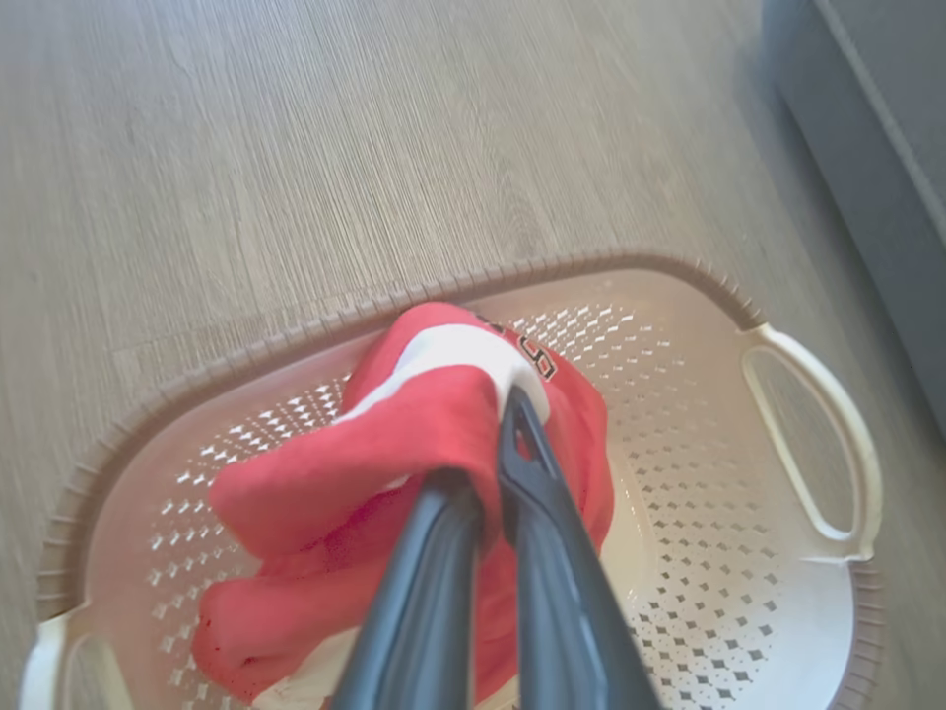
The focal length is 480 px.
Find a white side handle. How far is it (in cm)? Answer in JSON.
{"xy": [847, 543], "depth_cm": 21.5}
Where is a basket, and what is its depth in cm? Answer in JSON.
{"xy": [746, 583], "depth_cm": 26.3}
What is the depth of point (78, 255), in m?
0.294
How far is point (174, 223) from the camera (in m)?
0.313
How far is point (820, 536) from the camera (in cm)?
22.6
